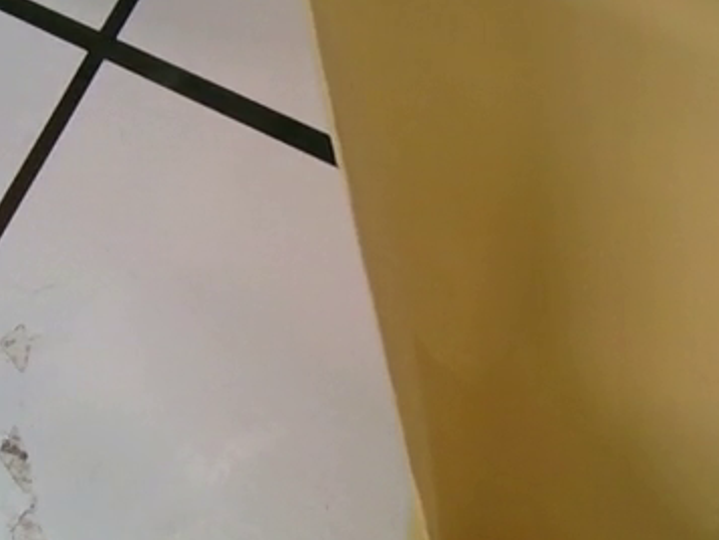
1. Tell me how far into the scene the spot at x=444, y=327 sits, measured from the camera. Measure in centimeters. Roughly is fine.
11 centimeters
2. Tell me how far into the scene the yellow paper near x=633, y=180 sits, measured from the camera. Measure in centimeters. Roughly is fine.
10 centimeters
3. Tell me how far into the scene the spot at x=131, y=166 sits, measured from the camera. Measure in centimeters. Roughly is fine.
13 centimeters
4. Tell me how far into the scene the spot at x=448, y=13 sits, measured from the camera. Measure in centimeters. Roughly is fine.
12 centimeters
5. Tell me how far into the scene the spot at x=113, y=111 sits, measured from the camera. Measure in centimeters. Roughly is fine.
14 centimeters
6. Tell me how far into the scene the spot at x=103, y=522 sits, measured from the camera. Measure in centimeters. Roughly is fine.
12 centimeters
